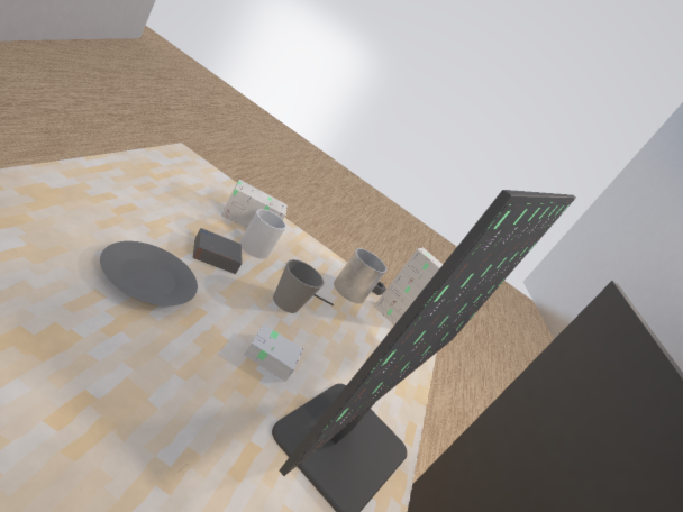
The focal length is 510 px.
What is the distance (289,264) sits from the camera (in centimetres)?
101.4

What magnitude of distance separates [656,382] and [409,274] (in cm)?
53.3

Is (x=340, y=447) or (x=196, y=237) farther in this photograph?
(x=196, y=237)

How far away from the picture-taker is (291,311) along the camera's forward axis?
101.2cm

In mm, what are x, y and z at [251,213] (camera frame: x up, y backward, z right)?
(98, -1185, -211)

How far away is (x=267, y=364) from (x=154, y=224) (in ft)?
1.257

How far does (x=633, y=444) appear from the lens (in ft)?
2.594

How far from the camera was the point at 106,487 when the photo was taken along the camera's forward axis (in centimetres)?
54.4

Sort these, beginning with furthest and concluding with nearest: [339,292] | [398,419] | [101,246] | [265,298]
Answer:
1. [339,292]
2. [265,298]
3. [398,419]
4. [101,246]

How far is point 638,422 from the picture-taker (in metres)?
0.810

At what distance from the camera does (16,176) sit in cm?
88.1

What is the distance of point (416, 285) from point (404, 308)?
0.063m

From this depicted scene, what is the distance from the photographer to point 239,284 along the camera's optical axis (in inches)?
39.20

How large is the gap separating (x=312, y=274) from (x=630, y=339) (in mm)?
637

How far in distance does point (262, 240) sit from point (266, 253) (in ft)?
0.124

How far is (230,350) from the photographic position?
2.712 ft

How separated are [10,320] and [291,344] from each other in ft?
1.355

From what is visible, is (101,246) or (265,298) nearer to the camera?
(101,246)

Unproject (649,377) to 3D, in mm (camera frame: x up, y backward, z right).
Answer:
(-207, -857, 524)

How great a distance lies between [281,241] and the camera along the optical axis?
4.090 ft

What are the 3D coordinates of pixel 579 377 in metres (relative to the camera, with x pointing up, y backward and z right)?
(-0.257, -1.063, 0.500)

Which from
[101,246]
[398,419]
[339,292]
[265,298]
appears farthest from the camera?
[339,292]

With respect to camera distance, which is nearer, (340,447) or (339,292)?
(340,447)
